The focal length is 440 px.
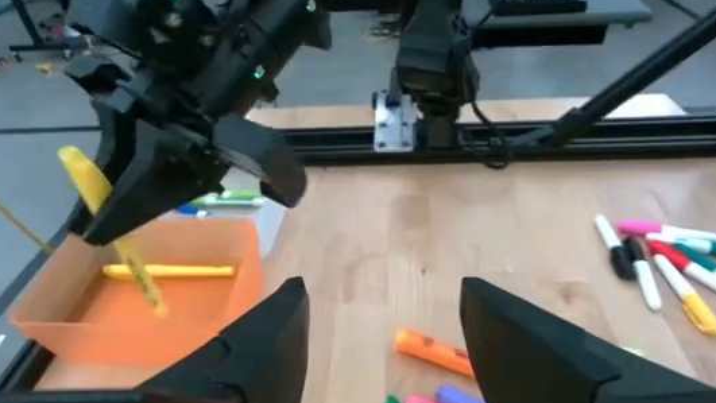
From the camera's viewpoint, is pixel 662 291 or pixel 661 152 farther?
pixel 661 152

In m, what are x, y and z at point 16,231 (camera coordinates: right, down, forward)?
(-1.549, 0.134, 1.896)

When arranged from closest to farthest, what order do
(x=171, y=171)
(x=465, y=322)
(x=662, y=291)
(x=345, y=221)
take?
(x=465, y=322) → (x=171, y=171) → (x=662, y=291) → (x=345, y=221)

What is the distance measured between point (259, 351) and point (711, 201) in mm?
581

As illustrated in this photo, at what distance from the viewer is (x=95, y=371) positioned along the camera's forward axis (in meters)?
0.362

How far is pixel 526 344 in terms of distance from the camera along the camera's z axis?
0.246ft

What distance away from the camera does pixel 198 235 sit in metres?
0.419

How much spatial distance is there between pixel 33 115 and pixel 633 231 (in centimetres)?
350.7

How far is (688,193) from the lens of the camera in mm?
501

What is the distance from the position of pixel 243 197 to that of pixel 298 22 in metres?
0.295

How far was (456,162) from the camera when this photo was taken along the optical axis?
1.894 ft

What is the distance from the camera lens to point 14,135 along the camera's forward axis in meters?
2.641

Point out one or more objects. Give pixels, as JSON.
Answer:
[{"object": "orange bin", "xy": [68, 318]}]

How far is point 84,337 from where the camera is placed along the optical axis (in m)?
0.334

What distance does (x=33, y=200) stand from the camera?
2060 millimetres

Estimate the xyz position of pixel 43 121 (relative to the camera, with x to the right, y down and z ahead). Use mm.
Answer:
(-2058, -521, 2769)

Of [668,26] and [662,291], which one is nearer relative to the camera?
[662,291]

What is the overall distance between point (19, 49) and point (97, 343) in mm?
4634
